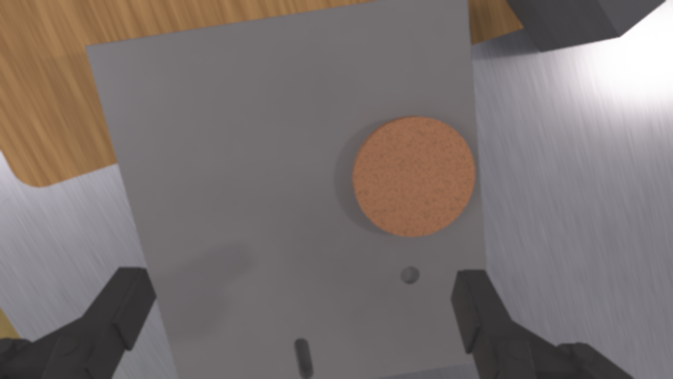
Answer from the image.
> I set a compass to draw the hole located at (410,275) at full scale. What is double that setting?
approx. 0.9 cm
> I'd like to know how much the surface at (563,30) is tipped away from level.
approx. 90°
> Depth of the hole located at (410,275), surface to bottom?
approx. 0.3 cm
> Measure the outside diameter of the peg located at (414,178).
approx. 5.3 cm
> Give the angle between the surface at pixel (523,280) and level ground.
approx. 0°
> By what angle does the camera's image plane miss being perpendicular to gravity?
approx. 13°
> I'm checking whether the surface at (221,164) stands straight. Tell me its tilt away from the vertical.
approx. 90°
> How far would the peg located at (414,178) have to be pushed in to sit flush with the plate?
approx. 0.8 cm
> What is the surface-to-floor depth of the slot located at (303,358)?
approx. 0.7 cm
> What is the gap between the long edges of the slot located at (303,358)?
approx. 0.7 cm
